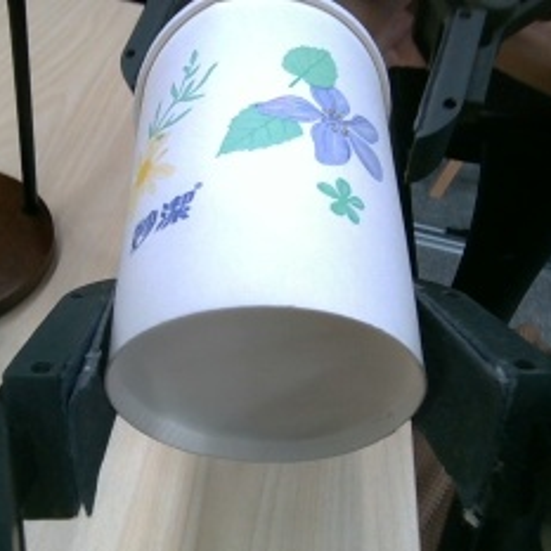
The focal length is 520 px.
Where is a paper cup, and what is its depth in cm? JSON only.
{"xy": [268, 360], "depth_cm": 7.2}
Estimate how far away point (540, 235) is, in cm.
40.7
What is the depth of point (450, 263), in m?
1.308
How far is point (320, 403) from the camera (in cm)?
8.1
